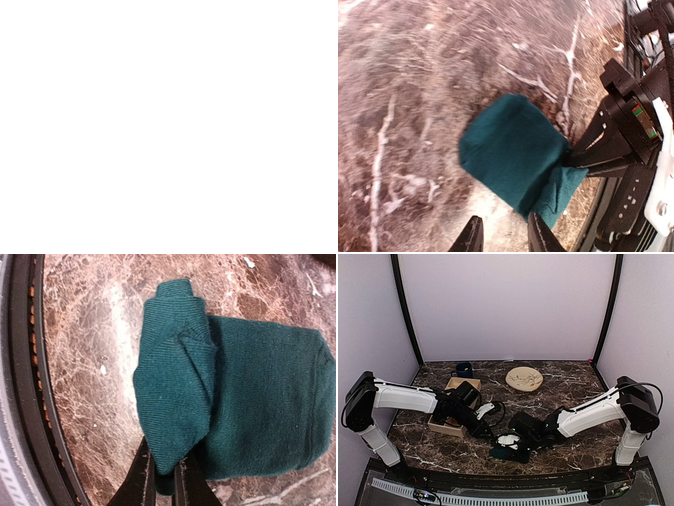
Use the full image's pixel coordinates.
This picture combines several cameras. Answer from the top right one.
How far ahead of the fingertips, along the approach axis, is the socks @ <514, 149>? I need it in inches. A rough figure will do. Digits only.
3

